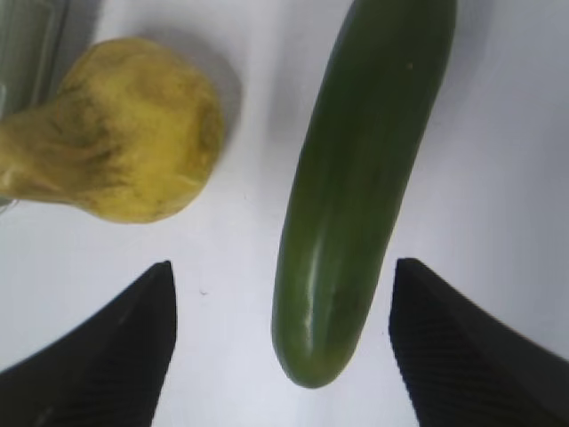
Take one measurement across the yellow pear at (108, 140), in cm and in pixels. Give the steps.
Physical size ≈ 6.7 cm
Endpoints: (92, 213), (132, 38)
Apparent size = √((132 - 92)² + (213 - 38)²) = 180 px
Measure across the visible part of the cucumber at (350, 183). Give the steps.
Physical size ≈ 4.4 cm
Endpoints: (298, 167), (401, 200)
Apparent size = √((401 - 298)² + (200 - 167)²) = 108 px
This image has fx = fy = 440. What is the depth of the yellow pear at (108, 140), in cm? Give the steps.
Distance from the camera = focal length × physical size / apparent size = 440 × 6.7 / 180 = 16.4 cm
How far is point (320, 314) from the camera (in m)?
0.171
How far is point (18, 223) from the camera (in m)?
0.232
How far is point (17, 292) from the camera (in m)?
0.239
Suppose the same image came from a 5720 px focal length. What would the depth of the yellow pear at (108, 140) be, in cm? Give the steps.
Distance from the camera = focal length × physical size / apparent size = 5720 × 6.7 / 180 = 212.9 cm
